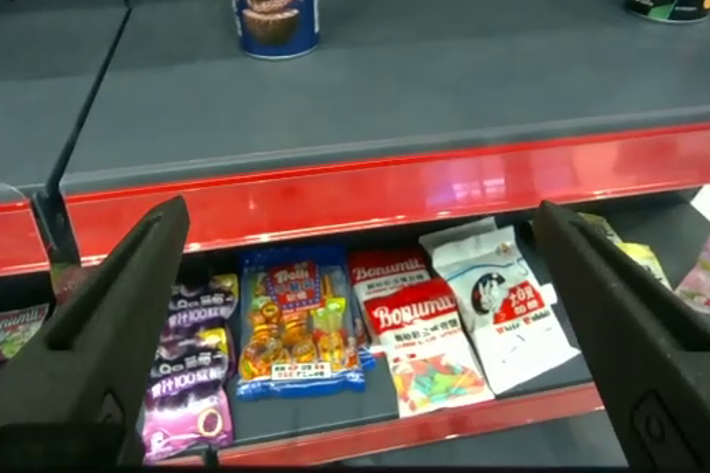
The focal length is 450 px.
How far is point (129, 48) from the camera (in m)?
0.366
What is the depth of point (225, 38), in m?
0.375
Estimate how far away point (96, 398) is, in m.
0.074
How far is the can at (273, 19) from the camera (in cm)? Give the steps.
Real size ~ 6.2 cm
Edge pixels: (235, 19), (318, 19)
Apparent size = 318 - 235 = 83 px
Depth = focal length * real size / apparent size = 450 * 6.2 / 83 = 33.6 cm
